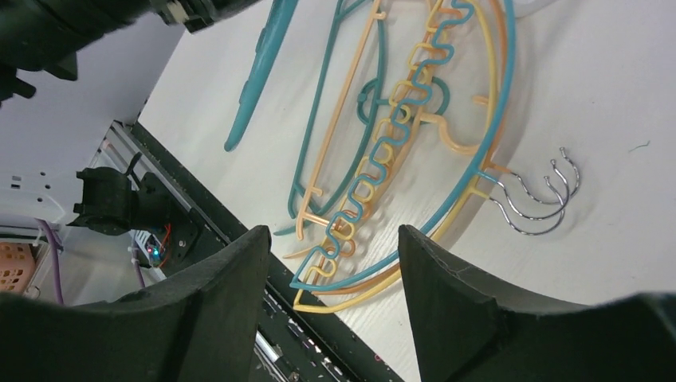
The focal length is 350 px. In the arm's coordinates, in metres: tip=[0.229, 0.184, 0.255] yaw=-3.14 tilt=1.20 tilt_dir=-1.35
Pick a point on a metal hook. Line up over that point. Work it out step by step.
Metal hook: at (562, 149)
Going straight down, the gripper lands at: (448, 261)
Gap right in the picture ≈ 0.114 m
Gap up in the picture ≈ 0.099 m
Picture right, in the arm's axes = (cos(yaw), sin(yaw)) = (cos(-3.14), sin(-3.14)) = (-1.000, -0.002)
Picture up, in the arm's axes = (-sin(yaw), cos(yaw)) = (0.002, -1.000)
Move = gap right * picture right + gap up * picture up = 0.114 * (-1.000, -0.002) + 0.099 * (0.002, -1.000) = (-0.114, -0.099) m
New position = tip + move = (0.229, 0.184) + (-0.114, -0.099) = (0.115, 0.085) m
Length of the move = sqrt((-0.114)^2 + (-0.099)^2) = 0.151 m
Lined up to begin with (within 0.02 m)? 0.151 >= 0.02, so no
